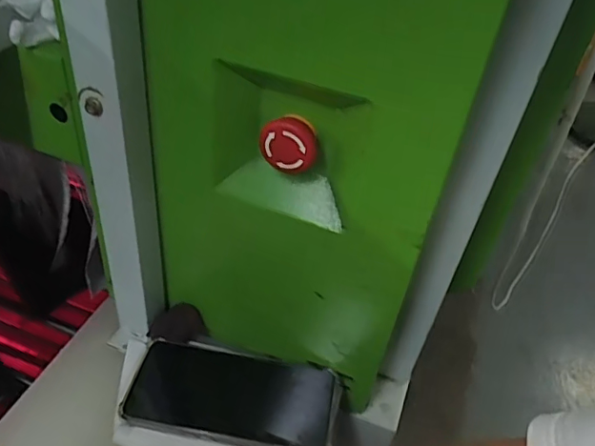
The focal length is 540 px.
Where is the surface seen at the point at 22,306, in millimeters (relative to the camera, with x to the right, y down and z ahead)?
(-282, 85, 558)

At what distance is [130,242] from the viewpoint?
41.9 cm

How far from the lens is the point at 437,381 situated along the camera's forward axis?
137.1 cm

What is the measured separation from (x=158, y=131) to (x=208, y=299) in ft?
0.53

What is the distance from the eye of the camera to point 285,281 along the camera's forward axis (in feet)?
1.37

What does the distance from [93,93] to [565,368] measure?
138.7 centimetres

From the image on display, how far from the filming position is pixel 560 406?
1.37m

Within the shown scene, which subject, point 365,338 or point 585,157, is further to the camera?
point 585,157

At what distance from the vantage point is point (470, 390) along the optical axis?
1.39 m

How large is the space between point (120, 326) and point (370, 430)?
0.789 ft

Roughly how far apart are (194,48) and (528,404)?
1.31 meters

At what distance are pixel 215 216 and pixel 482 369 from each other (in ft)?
3.88

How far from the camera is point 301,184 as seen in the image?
377 millimetres

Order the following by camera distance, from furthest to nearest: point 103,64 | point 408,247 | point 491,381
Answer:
point 491,381
point 408,247
point 103,64

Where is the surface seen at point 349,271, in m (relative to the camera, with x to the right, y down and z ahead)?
(0.037, 0.034, 0.388)

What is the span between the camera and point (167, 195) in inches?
15.86

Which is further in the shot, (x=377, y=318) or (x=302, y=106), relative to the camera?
(x=377, y=318)

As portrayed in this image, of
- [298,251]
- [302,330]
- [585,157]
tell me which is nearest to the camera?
[298,251]

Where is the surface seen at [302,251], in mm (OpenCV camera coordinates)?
(4, 20, 392)

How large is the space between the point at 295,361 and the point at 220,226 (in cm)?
14.6

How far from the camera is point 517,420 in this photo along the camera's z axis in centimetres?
135.9

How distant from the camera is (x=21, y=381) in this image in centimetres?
49.8

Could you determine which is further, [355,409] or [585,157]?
[585,157]
